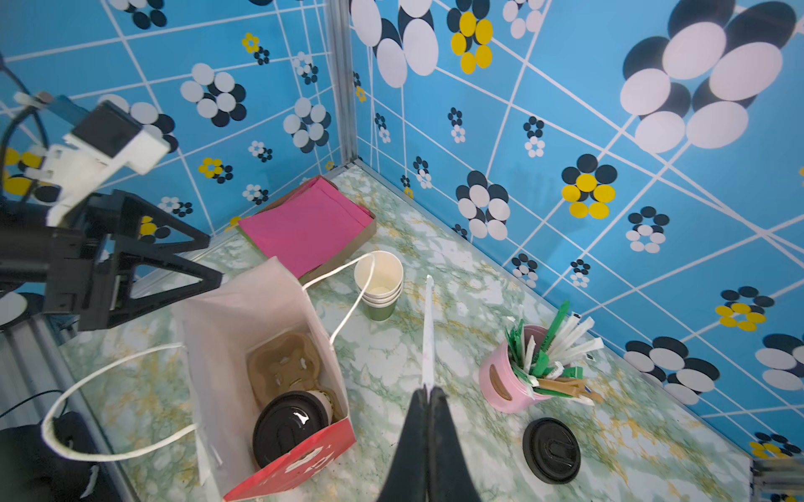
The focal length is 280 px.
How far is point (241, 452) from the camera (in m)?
0.317
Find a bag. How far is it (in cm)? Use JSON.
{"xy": [261, 306], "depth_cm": 41.1}
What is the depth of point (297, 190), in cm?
71.3
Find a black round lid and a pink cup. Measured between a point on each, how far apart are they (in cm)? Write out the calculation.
Black round lid: at (551, 448), depth ≈ 47.1 cm
Pink cup: at (503, 391), depth ≈ 46.0 cm
Gap in the image plane ≈ 12.6 cm
Depth gap = 47.1 - 46.0 = 1.1 cm
Total distance = sqrt(gap in the image plane^2 + depth gap^2) = sqrt(12.6^2 + 1.1^2) = 12.6 cm
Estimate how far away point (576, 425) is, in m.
0.540
